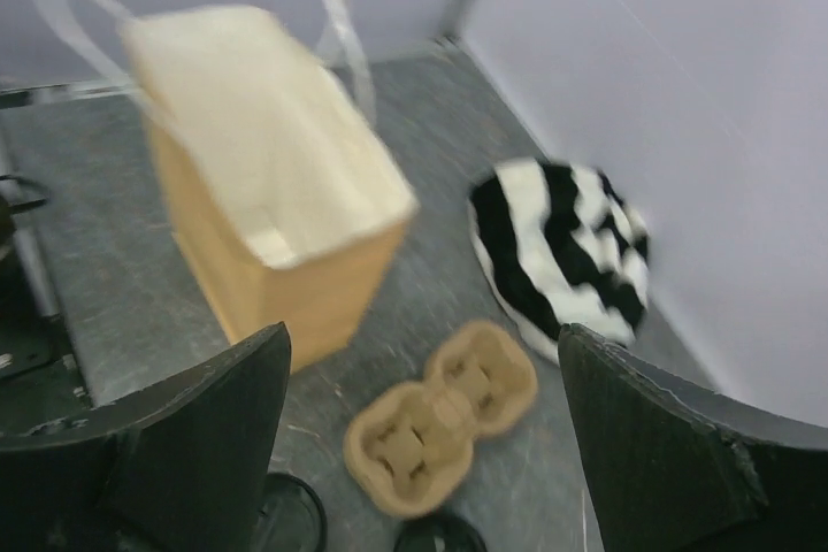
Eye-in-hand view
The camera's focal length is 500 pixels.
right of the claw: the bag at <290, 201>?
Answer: No
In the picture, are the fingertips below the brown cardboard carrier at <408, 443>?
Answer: No
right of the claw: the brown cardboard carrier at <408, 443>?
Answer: No
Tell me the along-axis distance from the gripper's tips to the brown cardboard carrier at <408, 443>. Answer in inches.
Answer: 4.1 in
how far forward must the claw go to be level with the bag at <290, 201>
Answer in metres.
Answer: 0.304 m
